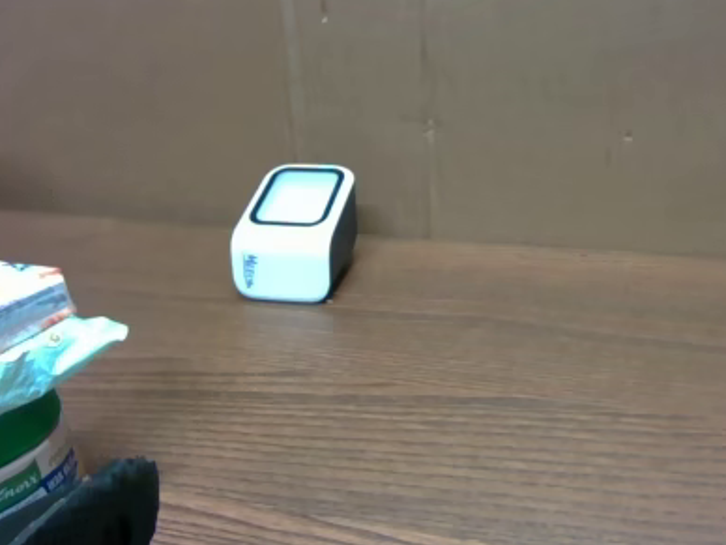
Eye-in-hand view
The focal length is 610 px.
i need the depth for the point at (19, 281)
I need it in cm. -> Estimated at 31 cm.
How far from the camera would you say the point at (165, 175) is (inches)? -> 29 in, roughly.
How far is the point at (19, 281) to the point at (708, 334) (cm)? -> They're about 45 cm apart.
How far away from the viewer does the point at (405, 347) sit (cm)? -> I'd estimate 46 cm.
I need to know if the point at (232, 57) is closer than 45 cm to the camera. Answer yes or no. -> No
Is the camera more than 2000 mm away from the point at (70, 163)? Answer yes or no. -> No
